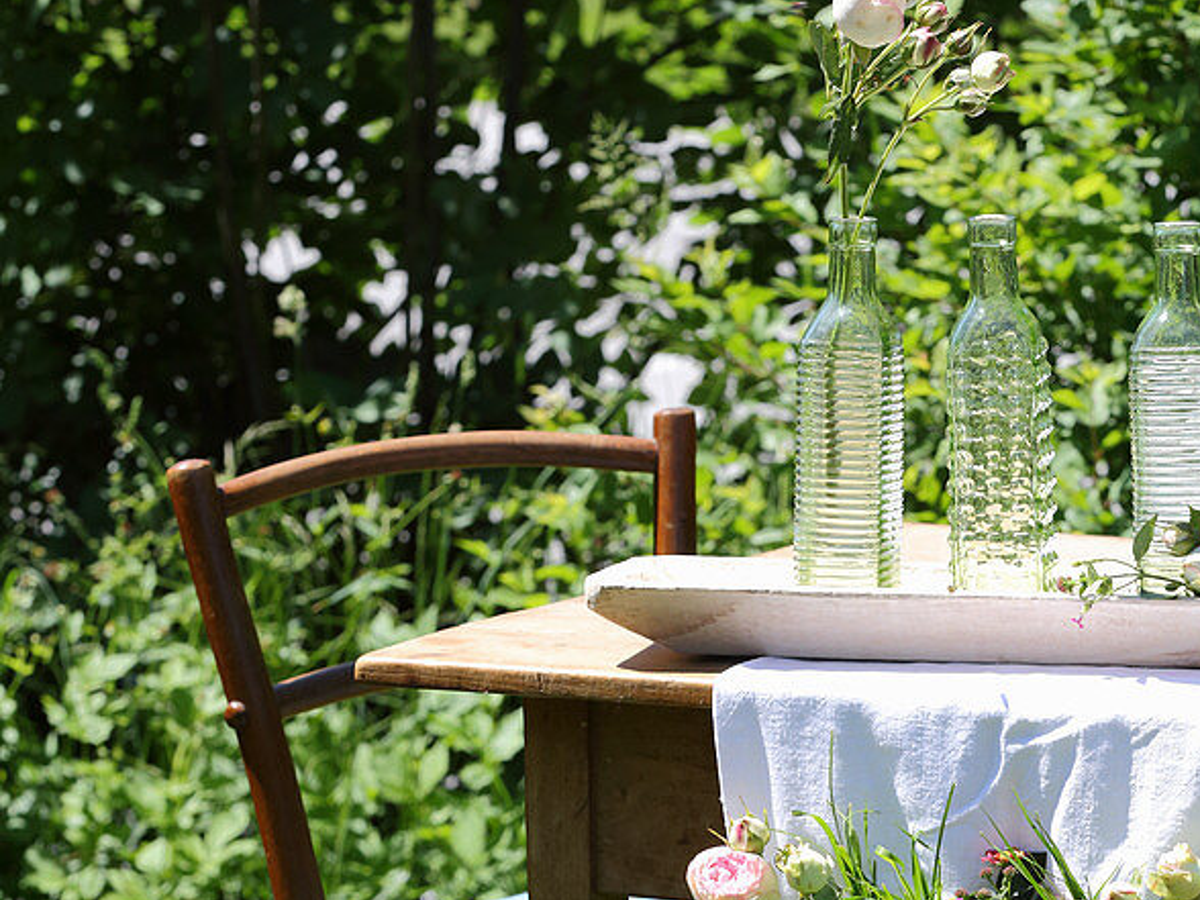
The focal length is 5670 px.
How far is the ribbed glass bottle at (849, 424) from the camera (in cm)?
365.9
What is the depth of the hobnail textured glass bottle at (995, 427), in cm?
365.5
